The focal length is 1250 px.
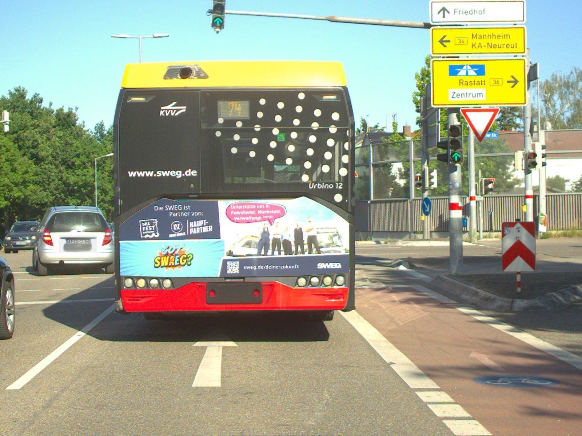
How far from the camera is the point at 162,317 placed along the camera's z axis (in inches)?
544

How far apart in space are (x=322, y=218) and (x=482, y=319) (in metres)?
4.80

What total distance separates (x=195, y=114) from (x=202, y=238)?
4.15ft

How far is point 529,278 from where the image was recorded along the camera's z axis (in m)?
19.0

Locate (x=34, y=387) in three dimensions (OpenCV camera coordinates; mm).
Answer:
(-2156, 1415, 10444)

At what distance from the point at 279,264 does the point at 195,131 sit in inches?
63.0

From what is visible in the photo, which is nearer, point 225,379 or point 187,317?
point 225,379

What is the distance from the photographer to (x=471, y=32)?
26.1 meters

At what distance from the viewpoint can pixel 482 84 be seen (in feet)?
85.6

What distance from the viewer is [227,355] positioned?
12.6 m

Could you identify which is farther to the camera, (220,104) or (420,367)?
(220,104)

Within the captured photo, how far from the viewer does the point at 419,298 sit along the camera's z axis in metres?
20.0

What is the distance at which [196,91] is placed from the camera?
1272 cm

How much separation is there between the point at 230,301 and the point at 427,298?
7.83 meters

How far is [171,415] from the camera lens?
9.11 metres

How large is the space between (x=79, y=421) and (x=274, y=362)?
358 centimetres

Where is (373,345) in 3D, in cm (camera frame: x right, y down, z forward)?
(90, 137, 1353)

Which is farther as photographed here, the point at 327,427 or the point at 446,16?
the point at 446,16

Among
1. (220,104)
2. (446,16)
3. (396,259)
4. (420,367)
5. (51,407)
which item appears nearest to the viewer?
(51,407)

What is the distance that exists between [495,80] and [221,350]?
14.6 metres

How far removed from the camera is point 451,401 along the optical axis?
9.81 meters

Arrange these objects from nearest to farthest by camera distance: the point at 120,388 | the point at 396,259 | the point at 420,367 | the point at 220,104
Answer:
the point at 120,388 < the point at 420,367 < the point at 220,104 < the point at 396,259

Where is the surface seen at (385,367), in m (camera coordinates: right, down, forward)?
(0.90, 1.41, 11.84)
